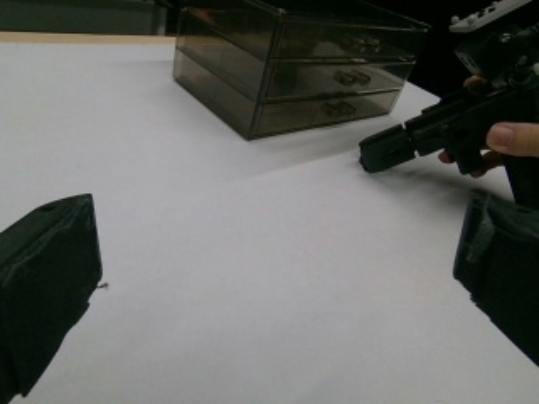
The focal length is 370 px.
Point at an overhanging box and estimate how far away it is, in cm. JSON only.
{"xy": [293, 64], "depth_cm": 29.6}
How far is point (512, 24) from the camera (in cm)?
25.1
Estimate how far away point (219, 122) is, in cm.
33.5
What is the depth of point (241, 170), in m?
0.280
